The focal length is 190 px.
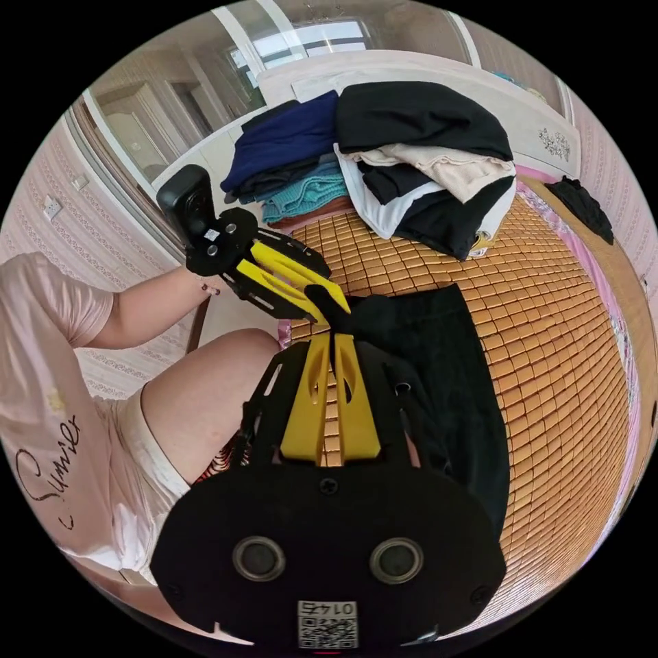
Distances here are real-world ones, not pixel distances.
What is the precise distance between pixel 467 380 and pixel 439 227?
10.64 inches

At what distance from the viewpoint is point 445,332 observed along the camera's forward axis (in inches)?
10.44

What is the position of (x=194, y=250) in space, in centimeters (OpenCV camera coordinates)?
(-13.7, -8.5, 15.5)

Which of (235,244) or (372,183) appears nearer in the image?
(235,244)

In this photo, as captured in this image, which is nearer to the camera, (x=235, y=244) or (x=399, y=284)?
(x=235, y=244)

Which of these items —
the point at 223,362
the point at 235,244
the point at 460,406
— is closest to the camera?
the point at 235,244

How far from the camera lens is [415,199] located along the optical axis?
0.252m

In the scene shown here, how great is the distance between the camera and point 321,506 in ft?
0.127

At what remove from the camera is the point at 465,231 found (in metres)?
0.262

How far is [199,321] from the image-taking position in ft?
4.272

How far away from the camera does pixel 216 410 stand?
10.24 inches

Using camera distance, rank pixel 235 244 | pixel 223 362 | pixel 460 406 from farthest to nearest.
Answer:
pixel 223 362 → pixel 460 406 → pixel 235 244

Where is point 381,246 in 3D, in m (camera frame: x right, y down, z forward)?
(0.108, -0.186, 0.373)

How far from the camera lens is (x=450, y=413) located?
8.58 inches

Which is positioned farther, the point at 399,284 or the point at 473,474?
the point at 399,284

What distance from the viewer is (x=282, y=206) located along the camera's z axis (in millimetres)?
383

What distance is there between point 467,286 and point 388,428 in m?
0.346

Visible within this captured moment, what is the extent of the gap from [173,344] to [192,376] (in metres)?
1.117

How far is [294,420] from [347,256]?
368mm

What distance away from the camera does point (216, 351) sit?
0.956ft

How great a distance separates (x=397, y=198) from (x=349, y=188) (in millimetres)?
125

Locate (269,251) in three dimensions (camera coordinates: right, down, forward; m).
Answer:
(-0.057, -0.078, 0.166)

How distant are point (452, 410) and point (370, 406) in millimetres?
222
